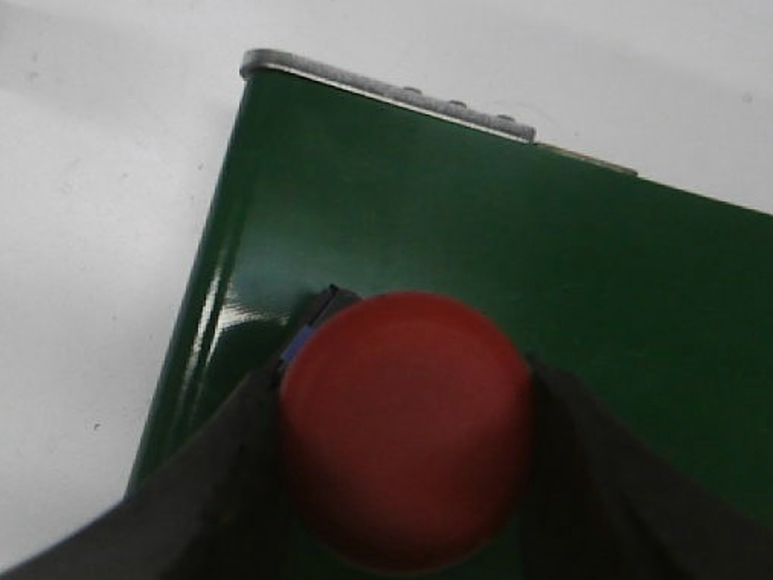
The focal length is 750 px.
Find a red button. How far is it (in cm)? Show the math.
Location: (406, 396)
Endpoints: (399, 294), (415, 571)
Size in the image = sqrt((415 - 399)^2 + (571 - 294)^2) = 277 px
True size: about 4.1 cm
Depth = focal length * true size / size in the image = 750 * 4.1 / 277 = 11.1 cm
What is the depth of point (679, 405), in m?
0.207
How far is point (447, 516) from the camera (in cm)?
10.8
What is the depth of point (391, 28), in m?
0.278
